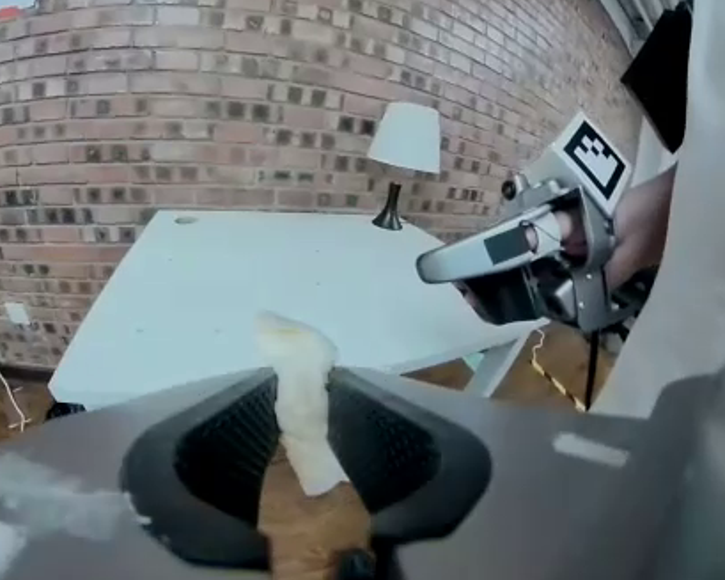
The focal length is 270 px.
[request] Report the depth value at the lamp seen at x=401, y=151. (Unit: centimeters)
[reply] 65.8
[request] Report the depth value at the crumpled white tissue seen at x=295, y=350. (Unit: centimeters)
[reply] 11.8
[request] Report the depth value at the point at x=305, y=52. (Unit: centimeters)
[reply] 54.3
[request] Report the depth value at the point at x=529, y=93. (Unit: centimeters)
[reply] 99.0
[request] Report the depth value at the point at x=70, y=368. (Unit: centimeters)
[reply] 18.2
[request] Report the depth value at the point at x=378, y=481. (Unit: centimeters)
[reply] 9.1
